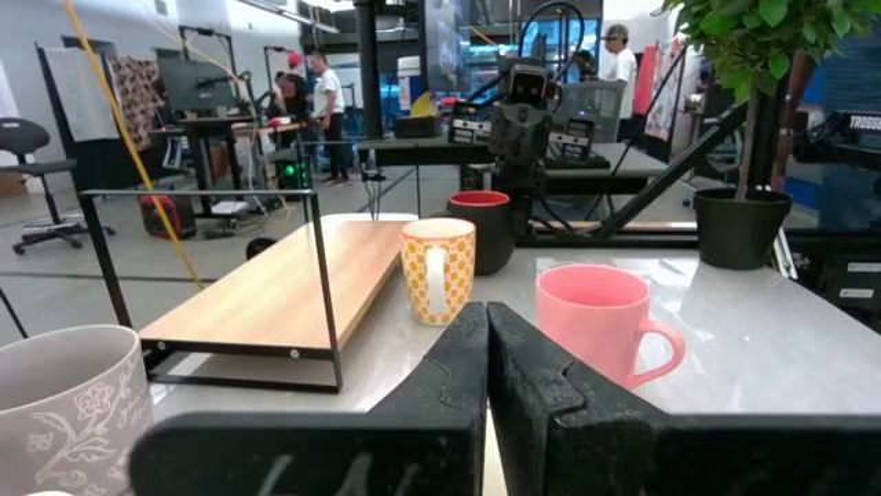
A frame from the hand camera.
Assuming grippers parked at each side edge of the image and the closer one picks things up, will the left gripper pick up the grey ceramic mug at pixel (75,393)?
Yes.

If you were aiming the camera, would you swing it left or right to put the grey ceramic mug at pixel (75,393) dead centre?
Left.

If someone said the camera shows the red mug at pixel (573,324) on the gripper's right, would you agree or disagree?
Agree.

